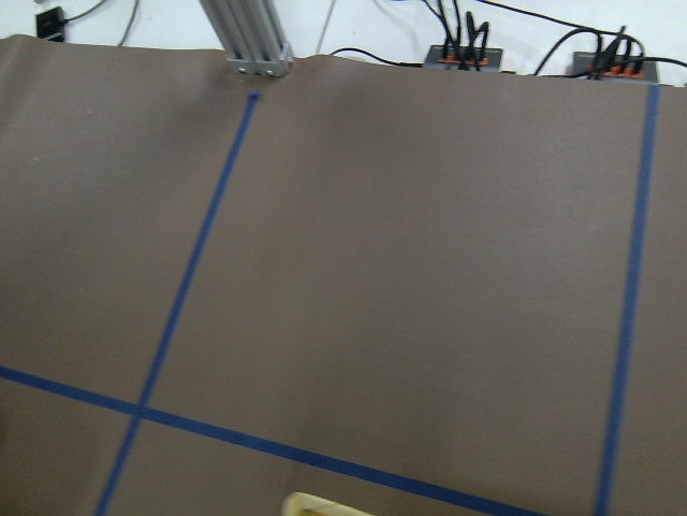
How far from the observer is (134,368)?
46.7 cm

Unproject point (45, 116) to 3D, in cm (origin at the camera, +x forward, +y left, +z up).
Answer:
(59.5, 35.9, 16.8)

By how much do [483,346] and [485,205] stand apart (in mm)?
131

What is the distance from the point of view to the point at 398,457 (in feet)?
1.32

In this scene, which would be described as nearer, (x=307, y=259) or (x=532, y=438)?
(x=532, y=438)

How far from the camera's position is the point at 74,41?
78.8 cm

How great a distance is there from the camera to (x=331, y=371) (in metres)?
0.43

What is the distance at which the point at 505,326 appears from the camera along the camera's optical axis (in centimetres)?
42.3

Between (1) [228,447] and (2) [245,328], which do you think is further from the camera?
(2) [245,328]

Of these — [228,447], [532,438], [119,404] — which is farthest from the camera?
[119,404]

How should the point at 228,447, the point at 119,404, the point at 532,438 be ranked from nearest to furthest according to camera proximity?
the point at 532,438
the point at 228,447
the point at 119,404

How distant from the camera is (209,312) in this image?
0.47m

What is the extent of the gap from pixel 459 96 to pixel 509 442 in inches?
13.06

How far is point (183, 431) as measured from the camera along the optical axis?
439 millimetres

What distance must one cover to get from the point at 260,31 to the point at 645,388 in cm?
46.9

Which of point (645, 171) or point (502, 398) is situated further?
point (645, 171)

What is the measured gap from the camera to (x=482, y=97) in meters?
0.50

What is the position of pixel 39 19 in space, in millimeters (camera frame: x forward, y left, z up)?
(807, 499, 387)

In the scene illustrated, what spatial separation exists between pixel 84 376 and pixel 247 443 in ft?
0.58

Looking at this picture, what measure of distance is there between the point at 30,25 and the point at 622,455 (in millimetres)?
1011

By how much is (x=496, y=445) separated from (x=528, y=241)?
0.18m

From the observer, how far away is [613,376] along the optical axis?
39.6 centimetres

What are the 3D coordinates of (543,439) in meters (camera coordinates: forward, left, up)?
(0.390, -0.157, -0.144)
